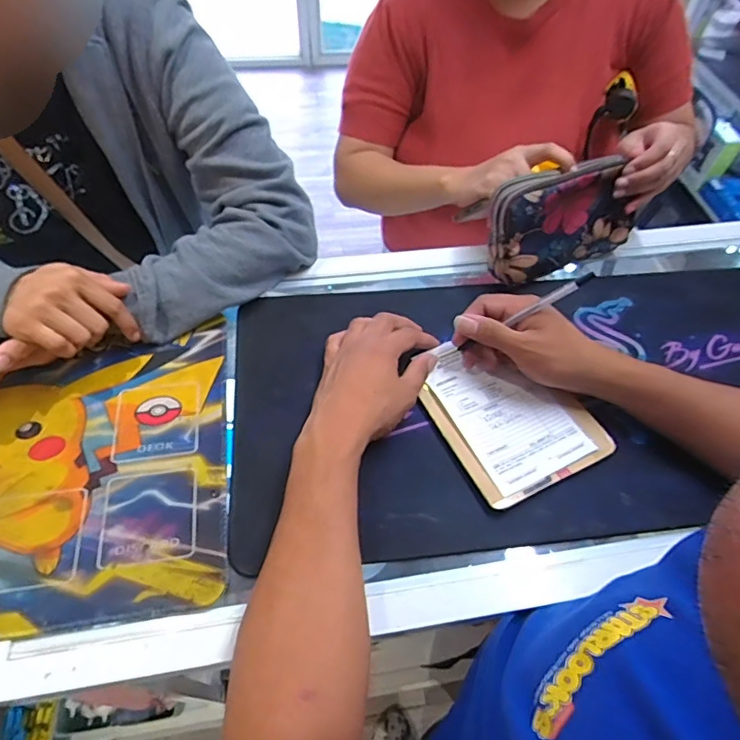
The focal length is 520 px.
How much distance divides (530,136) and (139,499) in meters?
0.698

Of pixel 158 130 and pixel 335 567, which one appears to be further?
pixel 158 130

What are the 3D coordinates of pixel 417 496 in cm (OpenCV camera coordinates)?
(4.1, 10.9, 44.7)

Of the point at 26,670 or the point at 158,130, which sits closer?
the point at 26,670

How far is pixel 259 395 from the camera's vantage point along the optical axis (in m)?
0.506

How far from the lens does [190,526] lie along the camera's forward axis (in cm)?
42.7

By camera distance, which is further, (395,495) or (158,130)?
(158,130)

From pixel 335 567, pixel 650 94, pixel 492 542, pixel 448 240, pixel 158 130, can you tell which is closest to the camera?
pixel 335 567

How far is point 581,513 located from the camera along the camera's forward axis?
0.441 m

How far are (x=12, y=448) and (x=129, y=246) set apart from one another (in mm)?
285

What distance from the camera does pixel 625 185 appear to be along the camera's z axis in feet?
1.812

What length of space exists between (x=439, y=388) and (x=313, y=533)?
0.195 metres

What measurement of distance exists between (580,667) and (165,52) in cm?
58.9

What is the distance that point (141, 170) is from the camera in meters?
0.576

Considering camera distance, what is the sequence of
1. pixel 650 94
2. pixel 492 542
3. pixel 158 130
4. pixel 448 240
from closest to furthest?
pixel 492 542
pixel 158 130
pixel 650 94
pixel 448 240

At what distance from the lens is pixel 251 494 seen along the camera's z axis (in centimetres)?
44.8

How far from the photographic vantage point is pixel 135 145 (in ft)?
1.830

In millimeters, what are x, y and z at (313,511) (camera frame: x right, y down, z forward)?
(-42, 104, 381)

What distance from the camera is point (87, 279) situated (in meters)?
0.466

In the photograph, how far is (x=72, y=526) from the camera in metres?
0.423

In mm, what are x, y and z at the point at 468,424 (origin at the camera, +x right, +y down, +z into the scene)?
(91, 50, 477)

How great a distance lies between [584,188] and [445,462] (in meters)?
0.325

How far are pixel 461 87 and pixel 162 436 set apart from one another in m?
0.602
